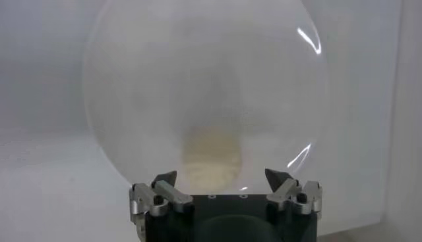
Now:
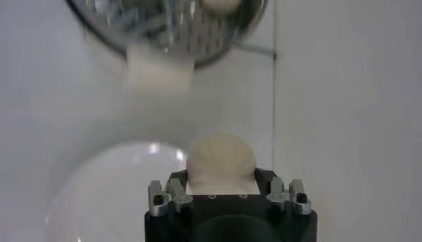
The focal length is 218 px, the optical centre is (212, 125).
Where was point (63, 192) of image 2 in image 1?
[101, 26]
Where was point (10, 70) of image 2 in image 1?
out of view
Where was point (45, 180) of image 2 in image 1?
[72, 14]
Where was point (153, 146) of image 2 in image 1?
out of view
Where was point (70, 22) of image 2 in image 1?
out of view
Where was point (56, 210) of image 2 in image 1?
[94, 56]
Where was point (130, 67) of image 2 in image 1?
out of view
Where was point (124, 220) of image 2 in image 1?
[193, 89]
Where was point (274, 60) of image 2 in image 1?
out of view
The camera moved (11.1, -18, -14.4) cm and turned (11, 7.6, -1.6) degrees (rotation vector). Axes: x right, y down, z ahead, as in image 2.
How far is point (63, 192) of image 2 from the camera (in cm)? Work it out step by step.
In image 1: (101, 26)
Lens distortion: small
With the camera's turn undone = (101, 26) rotated by (-11, -7.6, 1.6) degrees = (74, 64)
Shift in y = 64 - 192 = -128 px
Pixels from centre = 64 - 125 = -61 px
Depth = (focal length * move down - pixels from centre * move ahead) / shift = (218 * (-18) - (-61) * (-14.4)) / (-128) = (-3924 - 878.4) / (-128) = -4802.4 / (-128) = 37.5 cm
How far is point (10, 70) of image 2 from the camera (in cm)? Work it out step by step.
In image 1: out of view, so can't triangulate
Depth: about 37.0 cm
